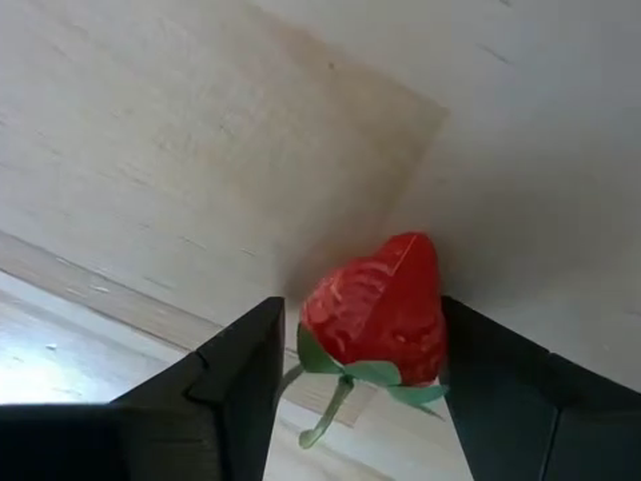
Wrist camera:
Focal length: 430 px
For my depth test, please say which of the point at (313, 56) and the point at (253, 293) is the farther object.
point at (253, 293)

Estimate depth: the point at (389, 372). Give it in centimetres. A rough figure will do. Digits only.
9

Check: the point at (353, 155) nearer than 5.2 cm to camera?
No

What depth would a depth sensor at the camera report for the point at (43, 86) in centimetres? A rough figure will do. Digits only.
9

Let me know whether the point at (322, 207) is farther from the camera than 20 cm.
No

